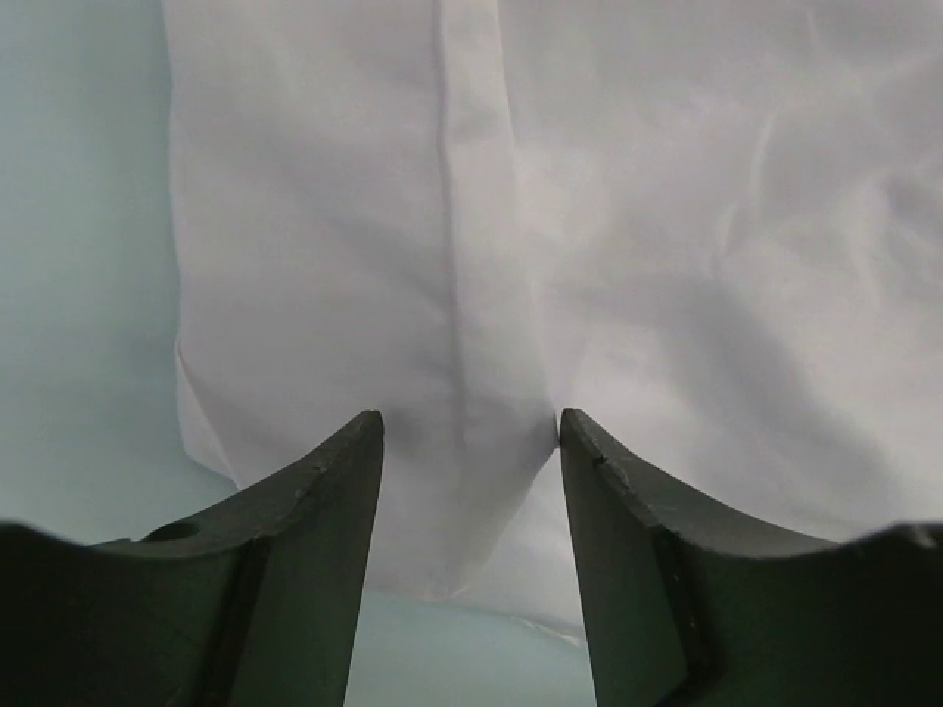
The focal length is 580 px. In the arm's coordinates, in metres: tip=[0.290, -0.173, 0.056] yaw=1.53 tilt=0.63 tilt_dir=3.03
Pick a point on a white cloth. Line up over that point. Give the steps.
White cloth: pixel (361, 202)
Where the gripper would land: (464, 378)
Error right in the image: about -0.027 m
Error up in the image: about 0.057 m
Image right, in the arm's axes = (cos(yaw), sin(yaw)) = (cos(1.53), sin(1.53)) = (0.041, 0.999)
Image up, in the arm's axes = (-sin(yaw), cos(yaw)) = (-0.999, 0.041)
Move = error right * image right + error up * image up = -0.027 * (0.041, 0.999) + 0.057 * (-0.999, 0.041) = (-0.058, -0.025) m
Goal = tip + move = (0.290, -0.173) + (-0.058, -0.025) = (0.232, -0.198) m
Distance to move = sqrt((-0.058)^2 + (-0.025)^2) = 0.063 m
Lined up to begin with (within 0.02 m)? 0.063 >= 0.02, so no
